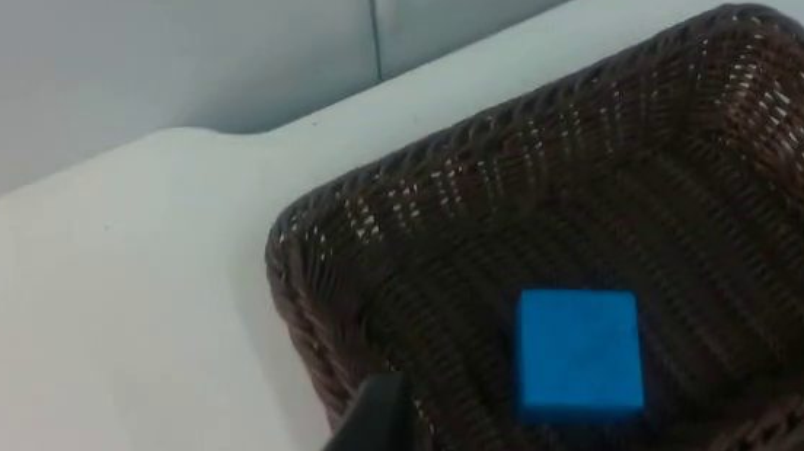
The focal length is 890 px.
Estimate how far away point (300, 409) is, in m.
0.434
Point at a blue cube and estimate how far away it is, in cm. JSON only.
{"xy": [578, 362], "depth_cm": 37.2}
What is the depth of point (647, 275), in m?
0.446
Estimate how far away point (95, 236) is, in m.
0.475
